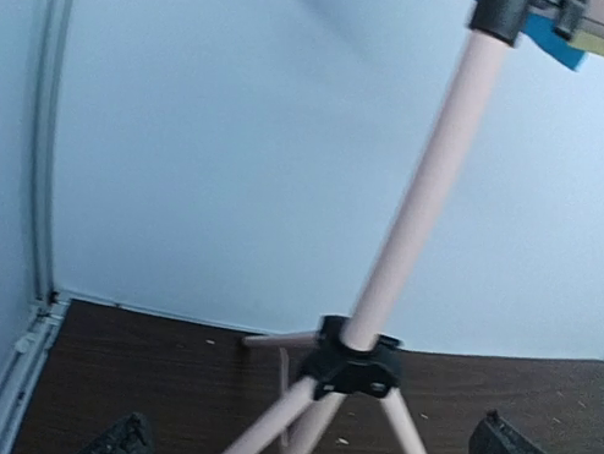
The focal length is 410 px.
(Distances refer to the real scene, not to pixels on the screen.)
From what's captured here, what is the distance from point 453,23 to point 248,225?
35.2cm

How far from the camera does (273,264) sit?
1.768ft

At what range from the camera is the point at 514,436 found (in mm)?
75

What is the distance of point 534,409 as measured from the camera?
572mm

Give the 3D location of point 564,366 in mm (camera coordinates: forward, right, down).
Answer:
(712, 553, 292)

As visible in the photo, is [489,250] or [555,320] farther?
[555,320]

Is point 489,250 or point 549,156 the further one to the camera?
point 489,250

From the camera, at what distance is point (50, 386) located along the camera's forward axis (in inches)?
14.63

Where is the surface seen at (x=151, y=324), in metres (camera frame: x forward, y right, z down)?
(0.511, -0.201, 0.129)

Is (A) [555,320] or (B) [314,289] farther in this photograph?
(A) [555,320]

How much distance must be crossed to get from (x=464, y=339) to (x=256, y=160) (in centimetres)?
46.2

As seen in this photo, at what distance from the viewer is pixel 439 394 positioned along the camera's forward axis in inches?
21.80

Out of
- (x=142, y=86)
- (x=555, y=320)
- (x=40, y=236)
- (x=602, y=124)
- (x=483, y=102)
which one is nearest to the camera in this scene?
(x=483, y=102)

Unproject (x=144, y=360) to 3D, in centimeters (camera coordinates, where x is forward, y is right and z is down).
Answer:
(45.6, -19.1, 16.1)

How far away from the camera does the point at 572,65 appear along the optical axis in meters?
0.220

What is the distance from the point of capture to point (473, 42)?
15.3cm

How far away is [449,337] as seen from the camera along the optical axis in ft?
2.106

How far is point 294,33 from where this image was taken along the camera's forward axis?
415 millimetres

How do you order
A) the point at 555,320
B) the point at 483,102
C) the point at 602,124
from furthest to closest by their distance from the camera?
the point at 555,320 → the point at 602,124 → the point at 483,102

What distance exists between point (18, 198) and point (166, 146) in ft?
0.651

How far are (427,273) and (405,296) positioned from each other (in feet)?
0.156

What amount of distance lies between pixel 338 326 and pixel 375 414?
32.5 centimetres

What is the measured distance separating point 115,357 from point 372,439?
12.84 inches
